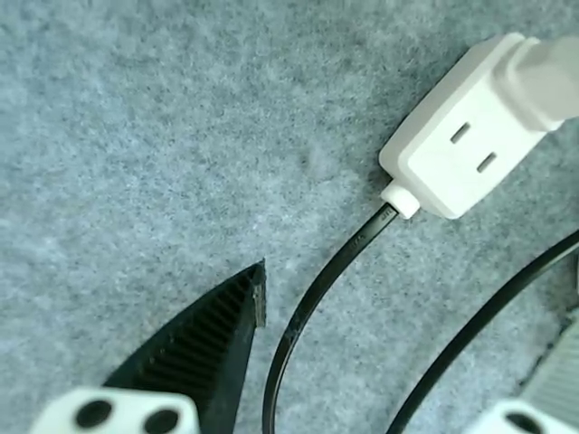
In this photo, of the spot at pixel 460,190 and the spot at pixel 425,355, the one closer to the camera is the spot at pixel 460,190.
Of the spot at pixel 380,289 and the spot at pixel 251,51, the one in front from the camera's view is the spot at pixel 251,51.
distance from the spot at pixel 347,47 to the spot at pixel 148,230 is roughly 8 centimetres
